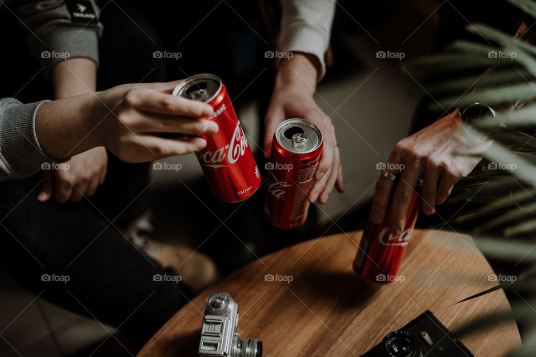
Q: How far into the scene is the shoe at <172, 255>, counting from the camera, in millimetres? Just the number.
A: 971
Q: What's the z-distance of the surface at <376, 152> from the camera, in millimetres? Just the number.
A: 1091
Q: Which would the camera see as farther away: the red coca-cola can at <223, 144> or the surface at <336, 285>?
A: surface at <336, 285>
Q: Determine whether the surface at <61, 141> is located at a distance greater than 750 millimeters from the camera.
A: Nope
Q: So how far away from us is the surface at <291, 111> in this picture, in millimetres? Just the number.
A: 718
